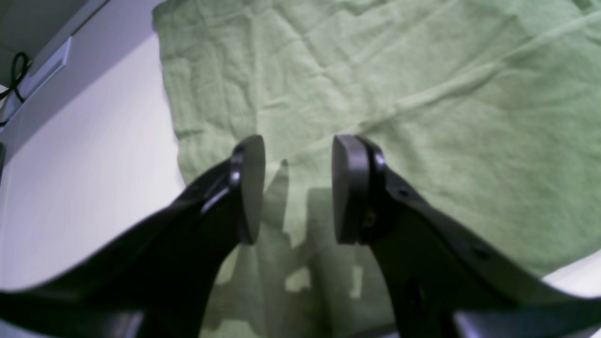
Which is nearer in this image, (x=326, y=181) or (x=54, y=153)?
(x=326, y=181)

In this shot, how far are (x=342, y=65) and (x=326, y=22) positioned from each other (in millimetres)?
45

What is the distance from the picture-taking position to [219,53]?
229 millimetres

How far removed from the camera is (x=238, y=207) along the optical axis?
0.292 ft

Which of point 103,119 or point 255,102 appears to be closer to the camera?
point 255,102

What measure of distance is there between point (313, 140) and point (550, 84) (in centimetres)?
12.1

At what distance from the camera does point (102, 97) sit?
298mm

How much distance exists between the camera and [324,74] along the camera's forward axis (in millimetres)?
174

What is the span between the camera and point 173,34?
0.272m

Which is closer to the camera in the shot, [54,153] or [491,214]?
[491,214]

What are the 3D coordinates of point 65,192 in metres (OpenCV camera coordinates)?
(-0.255, 0.022, 0.268)

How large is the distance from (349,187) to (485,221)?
2.87 inches

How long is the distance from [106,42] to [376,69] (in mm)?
382

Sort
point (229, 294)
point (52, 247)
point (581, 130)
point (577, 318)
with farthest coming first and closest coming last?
1. point (52, 247)
2. point (229, 294)
3. point (581, 130)
4. point (577, 318)

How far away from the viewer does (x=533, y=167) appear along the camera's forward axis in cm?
11.1

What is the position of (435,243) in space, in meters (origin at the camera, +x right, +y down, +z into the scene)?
(0.031, 0.017, 0.060)

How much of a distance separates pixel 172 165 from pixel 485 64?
0.736 ft

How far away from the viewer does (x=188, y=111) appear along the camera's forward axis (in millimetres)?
220

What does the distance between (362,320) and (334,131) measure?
0.338 feet

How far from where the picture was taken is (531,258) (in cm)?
10.2

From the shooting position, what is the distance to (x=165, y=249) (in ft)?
0.206

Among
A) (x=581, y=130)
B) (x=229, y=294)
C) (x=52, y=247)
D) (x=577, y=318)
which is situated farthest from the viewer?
(x=52, y=247)

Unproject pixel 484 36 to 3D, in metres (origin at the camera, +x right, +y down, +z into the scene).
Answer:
(0.098, -0.074, 0.138)
